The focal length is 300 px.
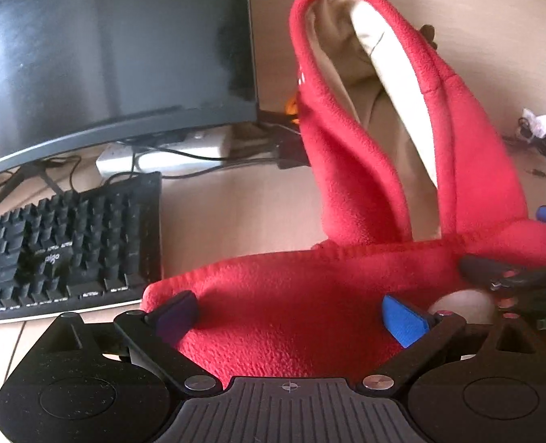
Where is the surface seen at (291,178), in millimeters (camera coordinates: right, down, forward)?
(19, -43, 305)

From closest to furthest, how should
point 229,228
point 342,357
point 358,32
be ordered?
point 342,357, point 358,32, point 229,228

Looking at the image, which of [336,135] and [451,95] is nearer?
[451,95]

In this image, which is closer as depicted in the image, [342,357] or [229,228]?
[342,357]

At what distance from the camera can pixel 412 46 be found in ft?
0.502

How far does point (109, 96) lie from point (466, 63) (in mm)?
396

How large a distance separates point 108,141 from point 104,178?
12.1 cm

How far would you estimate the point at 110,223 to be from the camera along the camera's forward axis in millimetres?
224

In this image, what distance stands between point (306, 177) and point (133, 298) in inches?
7.82

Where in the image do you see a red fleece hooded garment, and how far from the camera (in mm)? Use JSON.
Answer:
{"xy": [368, 286], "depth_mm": 146}

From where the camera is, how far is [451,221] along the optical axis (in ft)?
0.629

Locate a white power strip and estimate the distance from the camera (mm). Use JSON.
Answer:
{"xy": [158, 157], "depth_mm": 322}

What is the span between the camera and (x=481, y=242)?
0.163 m

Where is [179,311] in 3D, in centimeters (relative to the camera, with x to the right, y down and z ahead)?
(-3.8, 3.6, 11.4)

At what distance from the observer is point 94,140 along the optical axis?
0.752 feet

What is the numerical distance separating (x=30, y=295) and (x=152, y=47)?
220 mm

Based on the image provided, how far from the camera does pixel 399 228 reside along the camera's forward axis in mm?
199

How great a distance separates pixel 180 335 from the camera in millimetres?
114

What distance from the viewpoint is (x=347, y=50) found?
20.9 centimetres

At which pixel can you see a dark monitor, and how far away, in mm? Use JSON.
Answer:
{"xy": [98, 44], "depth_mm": 181}
